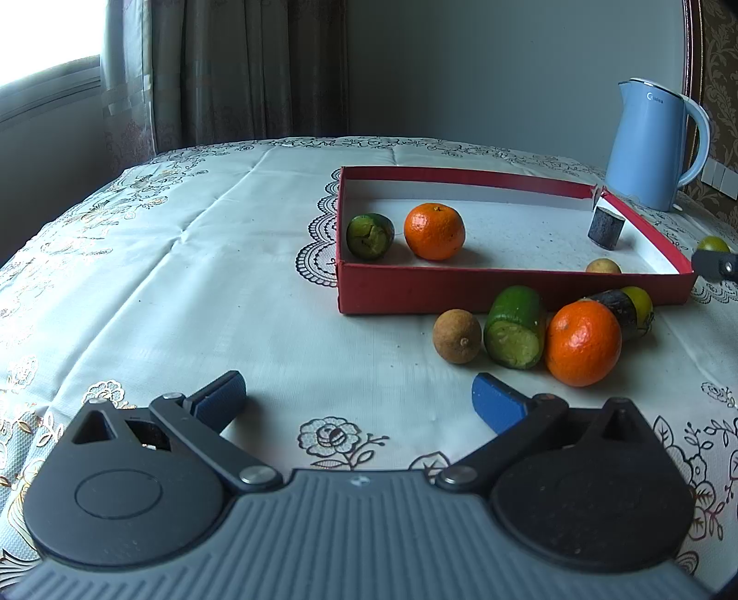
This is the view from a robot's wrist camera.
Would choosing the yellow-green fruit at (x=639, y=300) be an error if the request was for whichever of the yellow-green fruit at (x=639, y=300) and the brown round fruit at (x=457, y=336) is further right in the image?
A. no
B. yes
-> A
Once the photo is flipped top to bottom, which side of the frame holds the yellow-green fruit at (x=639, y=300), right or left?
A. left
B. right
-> B
